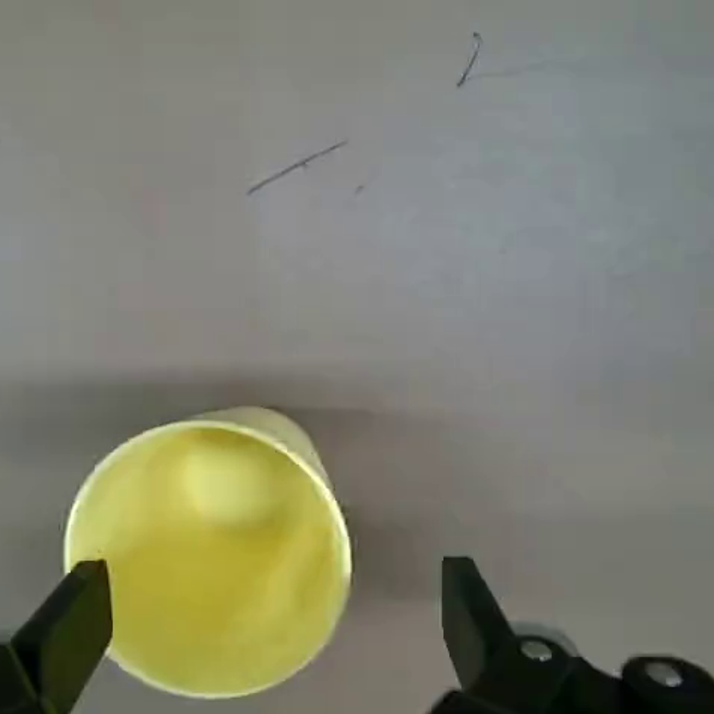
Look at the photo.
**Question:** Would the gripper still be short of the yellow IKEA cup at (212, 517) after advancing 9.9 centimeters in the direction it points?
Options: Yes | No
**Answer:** No

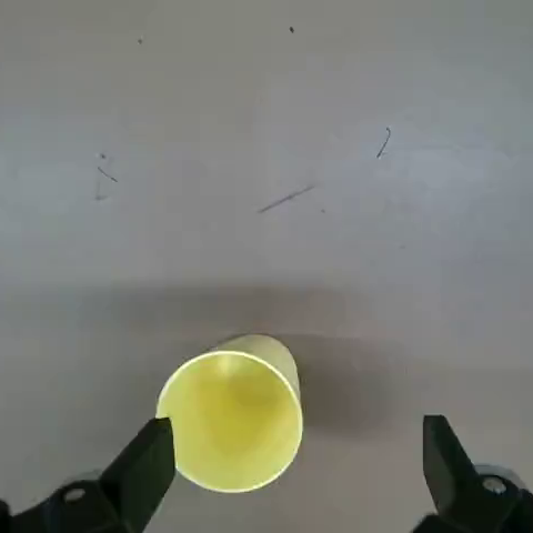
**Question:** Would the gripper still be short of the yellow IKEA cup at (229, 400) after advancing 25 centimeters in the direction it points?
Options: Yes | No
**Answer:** No

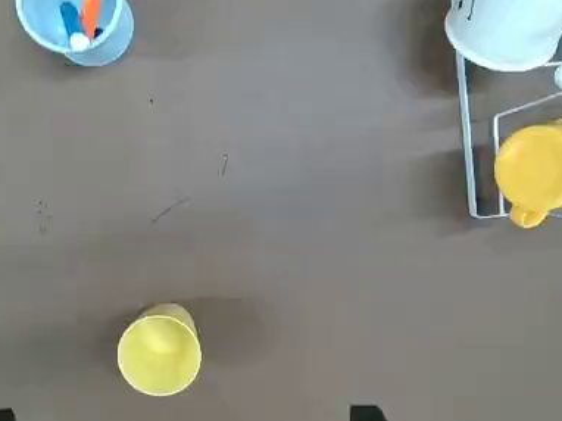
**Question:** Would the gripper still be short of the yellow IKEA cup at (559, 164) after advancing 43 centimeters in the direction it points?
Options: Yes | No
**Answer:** No

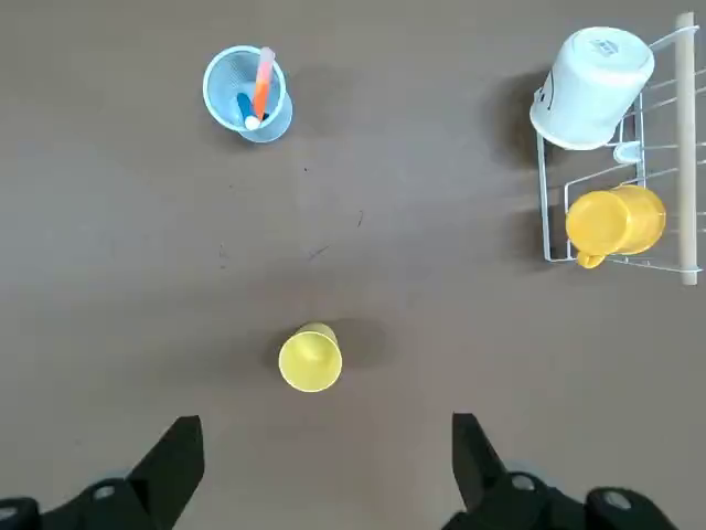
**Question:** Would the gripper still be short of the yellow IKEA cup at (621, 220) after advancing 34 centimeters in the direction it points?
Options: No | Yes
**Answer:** No

